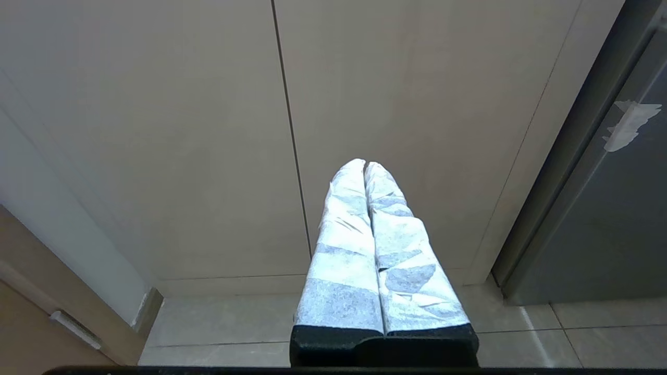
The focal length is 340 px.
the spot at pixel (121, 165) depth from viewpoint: 0.727 meters
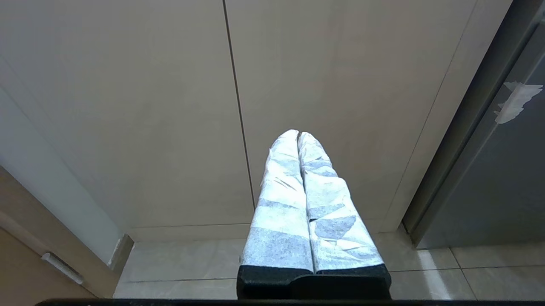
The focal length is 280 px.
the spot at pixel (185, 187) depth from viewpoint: 0.898 meters
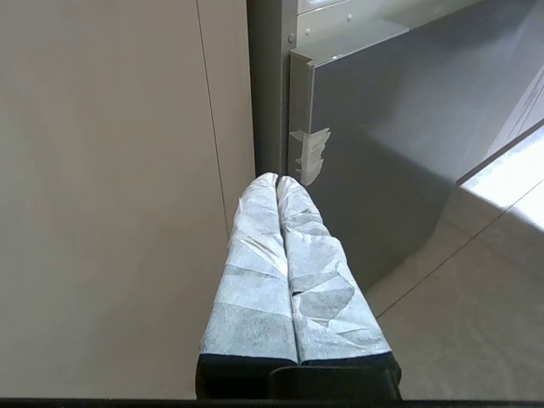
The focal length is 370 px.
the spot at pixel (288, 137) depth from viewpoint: 0.605 meters
